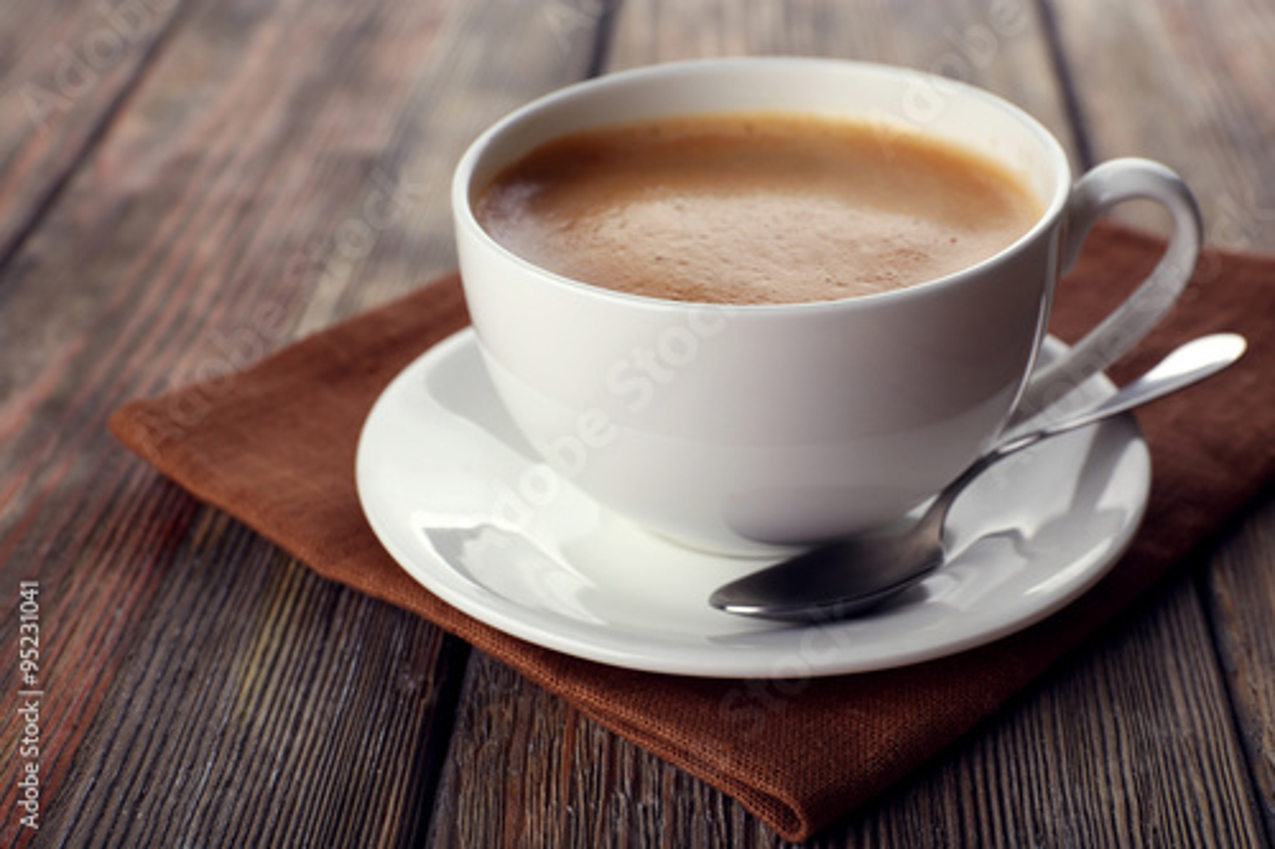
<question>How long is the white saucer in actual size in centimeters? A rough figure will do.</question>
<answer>Around 13 cm</answer>
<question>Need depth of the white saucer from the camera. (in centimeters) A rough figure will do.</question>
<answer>Around 39 cm</answer>
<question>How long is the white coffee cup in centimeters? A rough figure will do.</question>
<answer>Around 12 cm</answer>
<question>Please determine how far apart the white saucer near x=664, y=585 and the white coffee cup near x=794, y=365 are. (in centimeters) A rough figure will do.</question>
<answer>Around 5 cm</answer>
